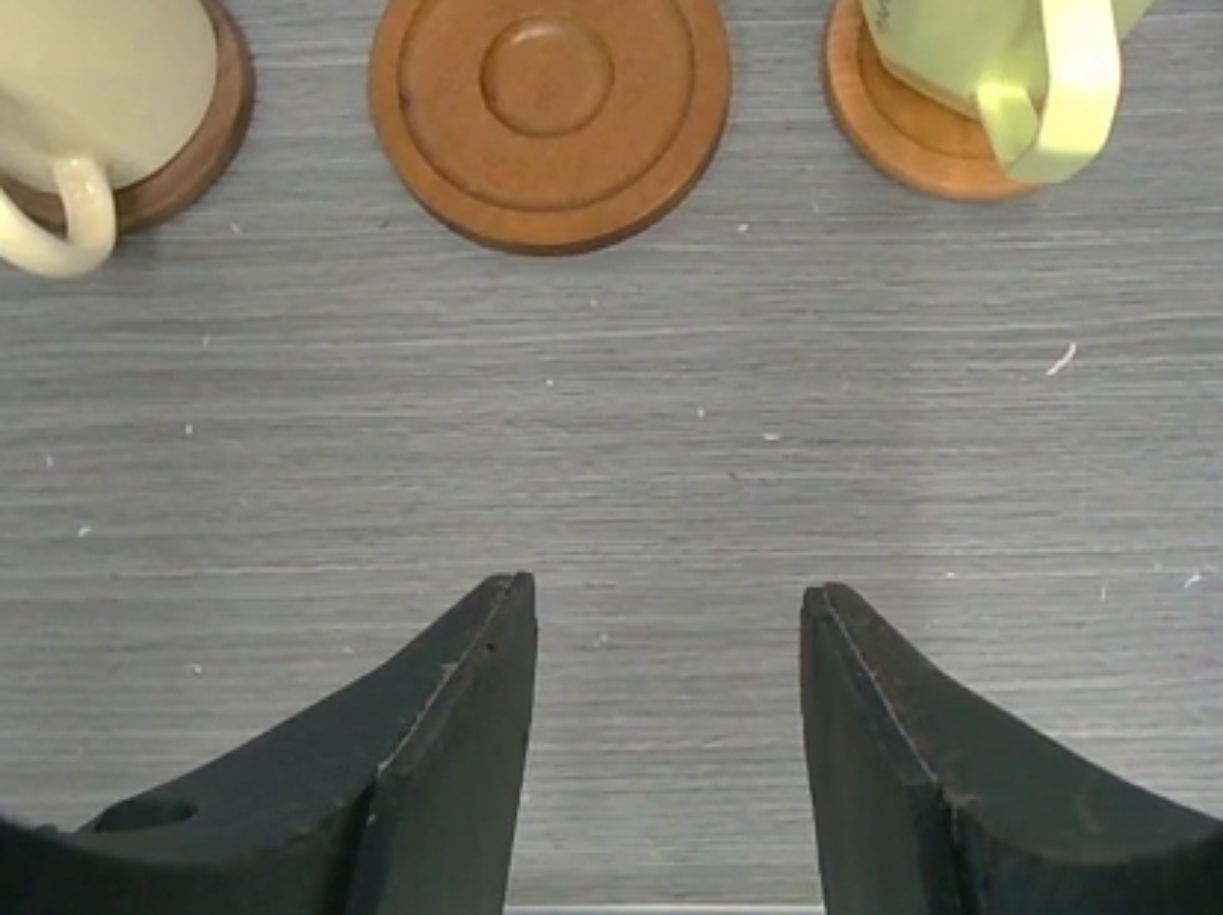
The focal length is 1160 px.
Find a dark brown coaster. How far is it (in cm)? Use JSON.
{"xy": [911, 134], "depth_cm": 34.4}
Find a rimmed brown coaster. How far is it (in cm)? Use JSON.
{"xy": [550, 60], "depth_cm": 35.2}
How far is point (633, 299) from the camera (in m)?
0.346
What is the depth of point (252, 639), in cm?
33.4
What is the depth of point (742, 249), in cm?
34.8
